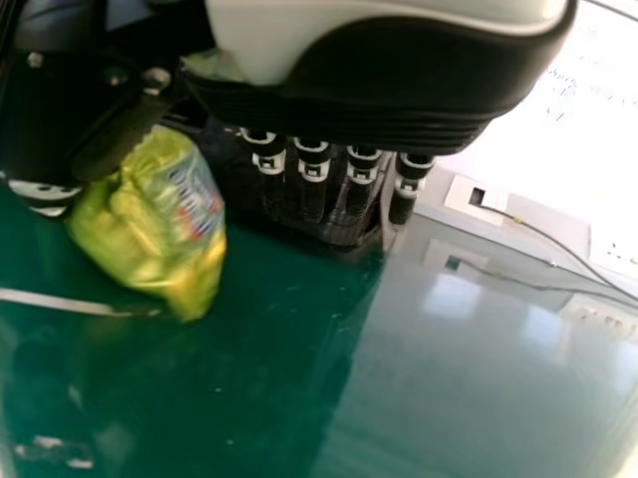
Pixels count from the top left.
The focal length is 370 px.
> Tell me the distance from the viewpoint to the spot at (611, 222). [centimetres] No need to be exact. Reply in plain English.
From where the picture was taken, the spot at (611, 222) is about 58 cm away.
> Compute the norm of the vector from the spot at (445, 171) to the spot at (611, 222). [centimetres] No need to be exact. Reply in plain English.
The straight-line distance between the spot at (445, 171) and the spot at (611, 222) is 33 cm.
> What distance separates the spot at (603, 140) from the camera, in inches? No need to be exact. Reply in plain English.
The camera sees the spot at (603, 140) at a depth of 22 in.
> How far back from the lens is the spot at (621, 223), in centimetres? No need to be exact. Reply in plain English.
The spot at (621, 223) has a depth from the camera of 57 cm.
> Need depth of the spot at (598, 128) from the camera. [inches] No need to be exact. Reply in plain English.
In camera coordinates, the spot at (598, 128) has a depth of 22 in.
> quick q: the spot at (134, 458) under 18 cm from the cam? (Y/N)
Y
